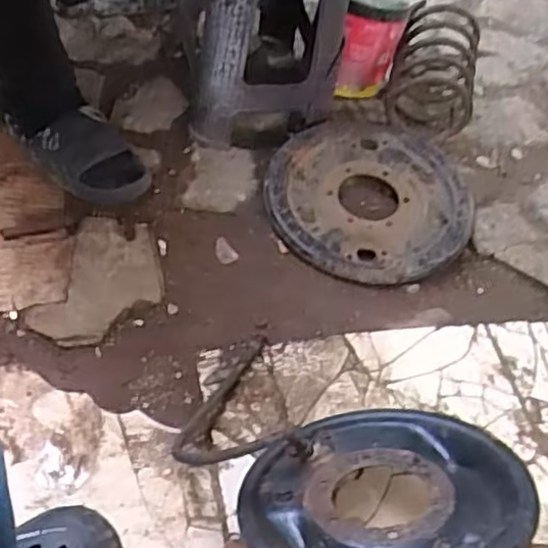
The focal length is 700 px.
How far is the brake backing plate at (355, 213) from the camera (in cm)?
105.6
